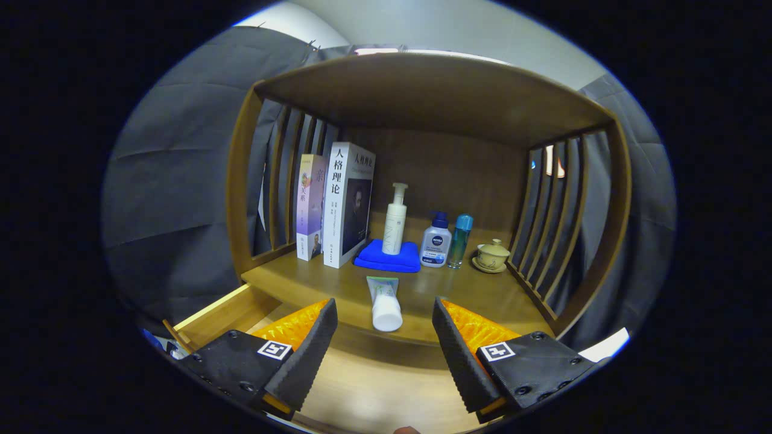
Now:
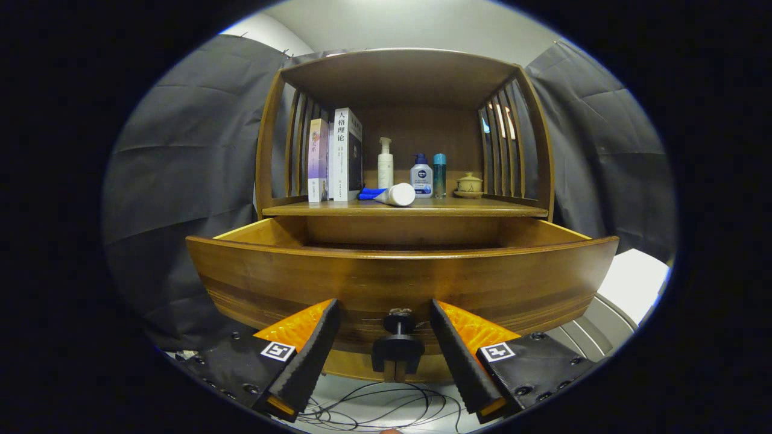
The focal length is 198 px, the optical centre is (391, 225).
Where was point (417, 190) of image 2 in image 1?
[427, 259]
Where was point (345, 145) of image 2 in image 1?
[340, 199]
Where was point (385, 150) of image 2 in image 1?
[397, 200]
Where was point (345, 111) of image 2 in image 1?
[345, 147]
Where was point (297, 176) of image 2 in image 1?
[286, 223]
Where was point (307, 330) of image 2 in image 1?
on the gripper
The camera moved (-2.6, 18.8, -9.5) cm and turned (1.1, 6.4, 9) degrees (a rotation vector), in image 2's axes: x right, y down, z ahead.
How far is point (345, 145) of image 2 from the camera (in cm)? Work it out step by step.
Same point in image 1: (340, 199)
Lens distortion: too large to triangulate
Estimated depth ≈ 42.4 cm
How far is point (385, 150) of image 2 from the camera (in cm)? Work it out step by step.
Same point in image 1: (397, 200)
Lens distortion: too large to triangulate
Estimated depth ≈ 52.1 cm
